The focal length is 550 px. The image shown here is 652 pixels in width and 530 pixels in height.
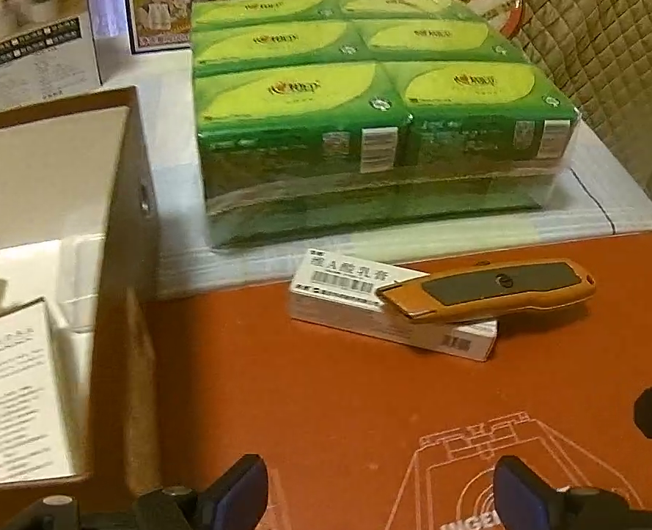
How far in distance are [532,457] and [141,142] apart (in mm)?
298

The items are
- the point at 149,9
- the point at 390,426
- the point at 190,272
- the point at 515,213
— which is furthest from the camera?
the point at 149,9

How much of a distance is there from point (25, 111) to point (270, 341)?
0.219m

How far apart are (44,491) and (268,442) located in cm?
15.3

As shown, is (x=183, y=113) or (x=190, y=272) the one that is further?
(x=183, y=113)

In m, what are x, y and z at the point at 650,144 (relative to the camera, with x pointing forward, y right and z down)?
(0.855, 0.581, -0.239)

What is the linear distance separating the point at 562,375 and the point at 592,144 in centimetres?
30.1

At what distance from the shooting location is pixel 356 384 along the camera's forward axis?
1.030 ft

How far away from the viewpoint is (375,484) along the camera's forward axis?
27.0cm

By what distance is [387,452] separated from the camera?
0.284 meters

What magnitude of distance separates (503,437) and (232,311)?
0.185 m

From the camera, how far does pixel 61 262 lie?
36.8 centimetres

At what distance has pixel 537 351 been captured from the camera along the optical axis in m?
0.332

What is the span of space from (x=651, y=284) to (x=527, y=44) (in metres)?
0.454

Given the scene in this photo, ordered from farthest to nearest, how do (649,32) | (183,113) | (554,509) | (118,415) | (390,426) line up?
(649,32), (183,113), (390,426), (118,415), (554,509)

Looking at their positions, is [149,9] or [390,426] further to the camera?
[149,9]

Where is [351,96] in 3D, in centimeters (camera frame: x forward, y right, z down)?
(34.9, 1.5, -11.1)

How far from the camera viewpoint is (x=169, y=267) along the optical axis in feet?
1.215

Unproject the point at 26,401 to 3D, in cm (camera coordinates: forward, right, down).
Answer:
(25.4, -16.1, 6.7)

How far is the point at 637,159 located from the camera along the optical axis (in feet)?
2.868

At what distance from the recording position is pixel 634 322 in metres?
0.351

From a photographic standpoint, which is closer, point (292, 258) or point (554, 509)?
point (554, 509)

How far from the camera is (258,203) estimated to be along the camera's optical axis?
35.2 centimetres
